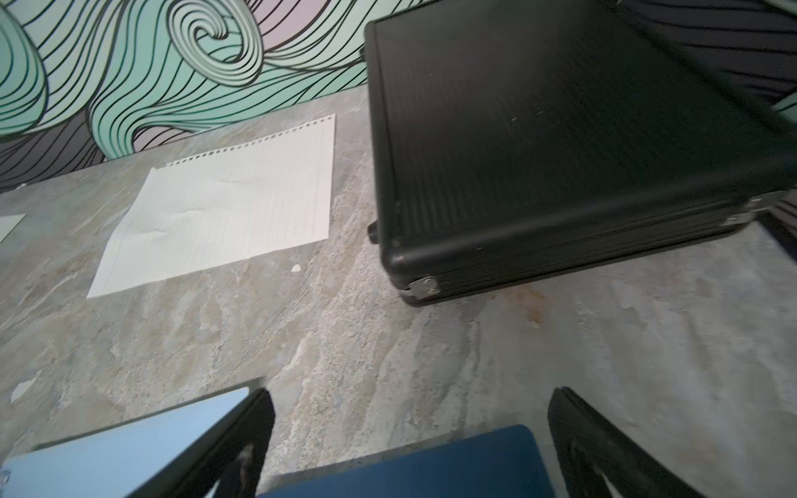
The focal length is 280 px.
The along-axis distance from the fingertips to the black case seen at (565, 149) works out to 3.8 inches.
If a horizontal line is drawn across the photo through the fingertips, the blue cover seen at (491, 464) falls below it.
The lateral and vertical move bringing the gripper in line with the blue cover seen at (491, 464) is 1.7 inches right and 2.5 inches down.
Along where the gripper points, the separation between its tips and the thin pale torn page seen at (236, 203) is 8.6 inches.
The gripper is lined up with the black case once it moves 3.5 inches right and 2.5 inches up.
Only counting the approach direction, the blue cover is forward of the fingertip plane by 0.7 inches.
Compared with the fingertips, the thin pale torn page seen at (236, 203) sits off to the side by 7.0 inches left.
